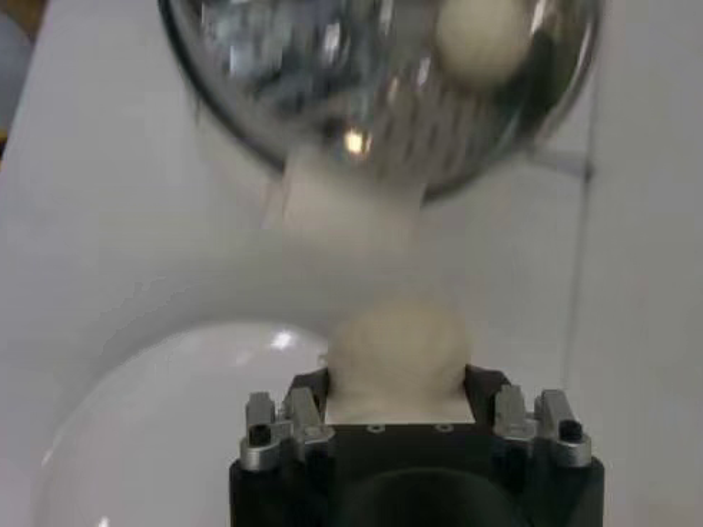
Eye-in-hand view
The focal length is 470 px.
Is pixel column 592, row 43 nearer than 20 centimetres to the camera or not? Nope
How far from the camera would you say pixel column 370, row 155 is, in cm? About 35.2 centimetres
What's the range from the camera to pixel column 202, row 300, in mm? About 450 millimetres
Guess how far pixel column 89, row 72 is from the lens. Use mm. About 447 millimetres
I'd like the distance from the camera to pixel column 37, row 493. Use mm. About 384 millimetres
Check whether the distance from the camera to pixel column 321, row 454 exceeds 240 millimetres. Nope
